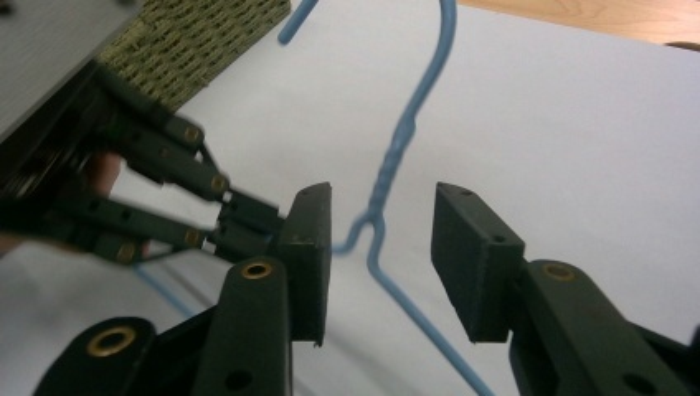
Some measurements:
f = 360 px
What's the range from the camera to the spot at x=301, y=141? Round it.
Around 29 centimeters.
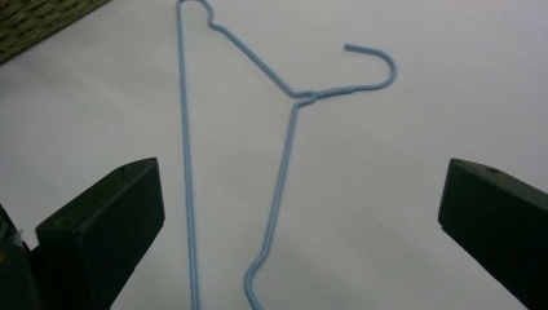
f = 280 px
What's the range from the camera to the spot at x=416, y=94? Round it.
Around 24 centimeters.
